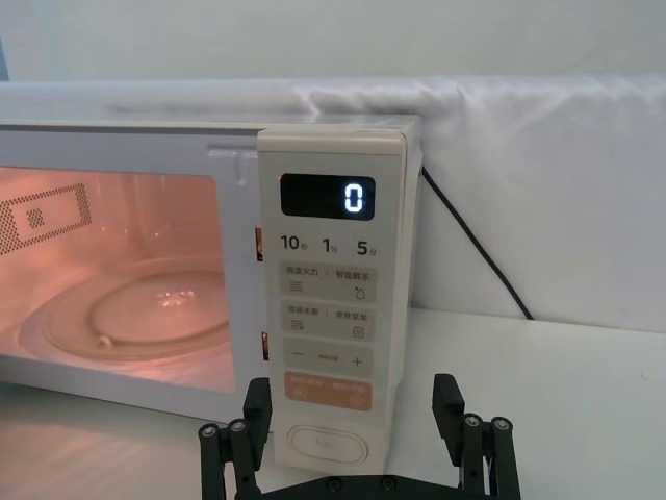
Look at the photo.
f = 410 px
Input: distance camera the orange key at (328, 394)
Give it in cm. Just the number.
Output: 26.8
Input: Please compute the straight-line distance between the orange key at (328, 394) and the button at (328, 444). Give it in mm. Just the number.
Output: 43
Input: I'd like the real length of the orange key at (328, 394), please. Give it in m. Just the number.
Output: 0.058
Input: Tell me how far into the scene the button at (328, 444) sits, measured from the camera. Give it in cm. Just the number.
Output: 28.4
